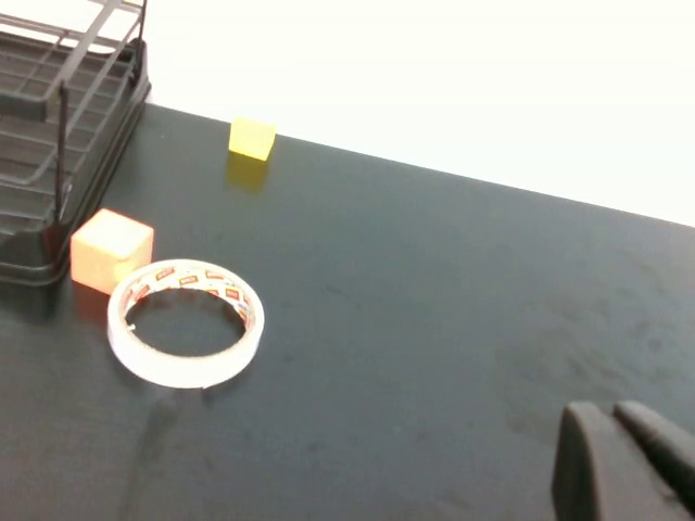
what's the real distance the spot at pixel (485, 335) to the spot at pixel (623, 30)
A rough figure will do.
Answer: Somewhere around 33 cm.
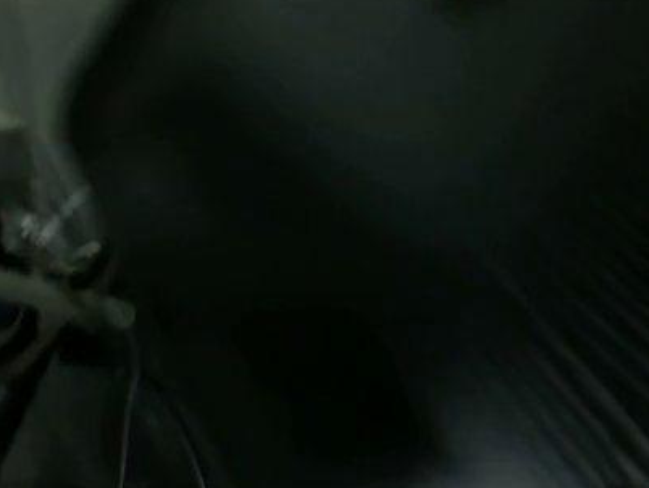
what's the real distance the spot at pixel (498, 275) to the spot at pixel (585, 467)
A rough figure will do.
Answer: Somewhere around 6 cm.
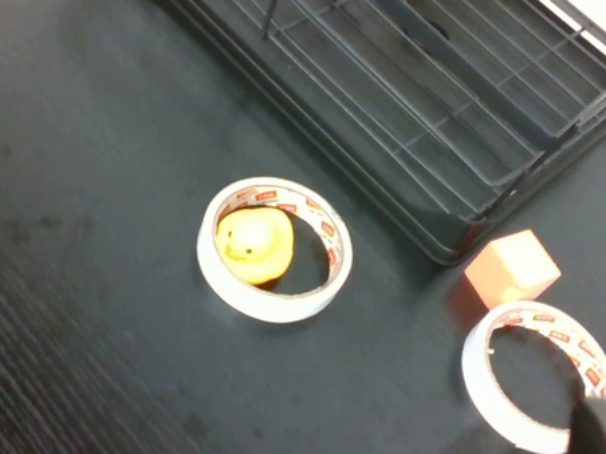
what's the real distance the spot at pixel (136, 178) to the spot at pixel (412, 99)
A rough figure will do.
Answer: Somewhere around 22 cm.
